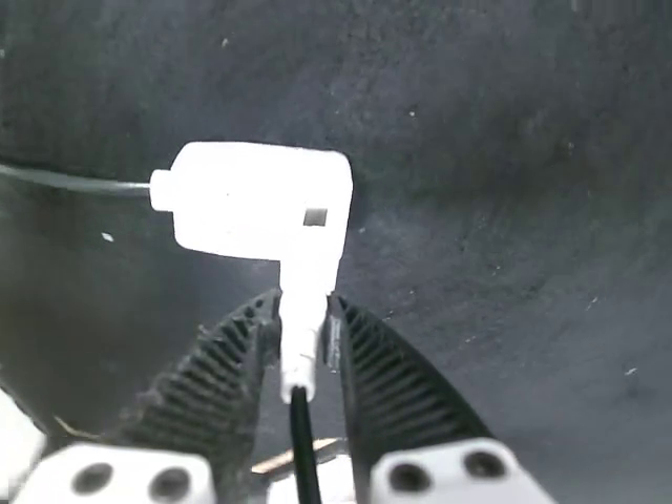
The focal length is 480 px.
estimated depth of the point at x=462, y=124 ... 5 in.
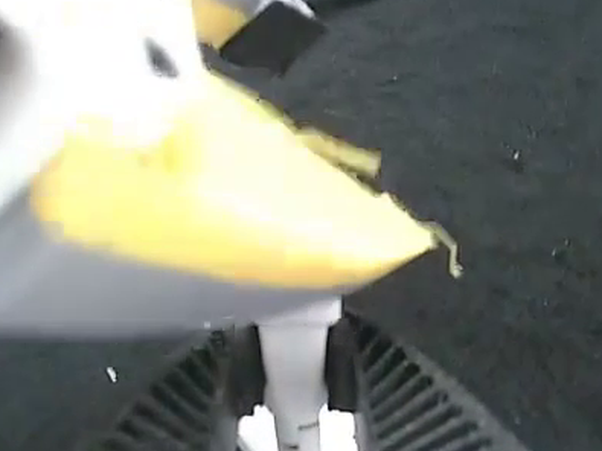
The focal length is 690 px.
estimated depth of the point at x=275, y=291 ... 3 in.
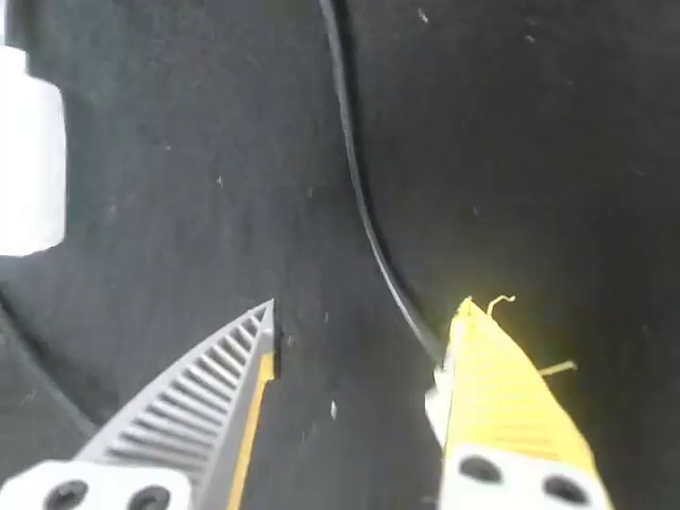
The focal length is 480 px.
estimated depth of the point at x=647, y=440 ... 7 in.
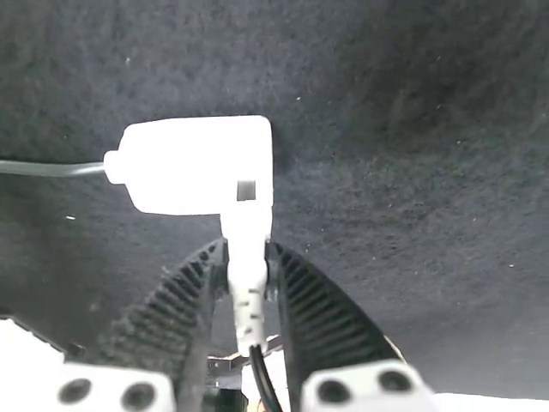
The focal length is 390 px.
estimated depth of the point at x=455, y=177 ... 6 in.
